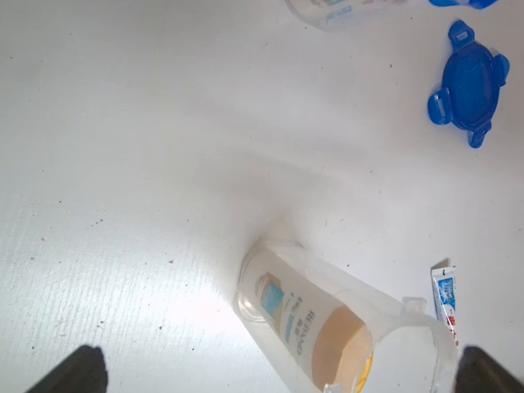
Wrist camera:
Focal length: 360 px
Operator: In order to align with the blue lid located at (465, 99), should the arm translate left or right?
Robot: Right
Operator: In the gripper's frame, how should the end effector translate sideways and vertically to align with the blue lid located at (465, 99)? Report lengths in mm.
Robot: Right: 195 mm / down: 26 mm
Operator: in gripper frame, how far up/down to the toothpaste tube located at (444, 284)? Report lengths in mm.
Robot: Down: 203 mm
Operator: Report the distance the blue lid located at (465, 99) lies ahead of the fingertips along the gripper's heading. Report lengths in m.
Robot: 0.30 m
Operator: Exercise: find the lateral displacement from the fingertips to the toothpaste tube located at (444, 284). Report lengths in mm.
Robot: Right: 181 mm
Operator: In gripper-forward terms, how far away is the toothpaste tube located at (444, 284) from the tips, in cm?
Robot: 23 cm
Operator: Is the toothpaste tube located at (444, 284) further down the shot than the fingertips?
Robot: No
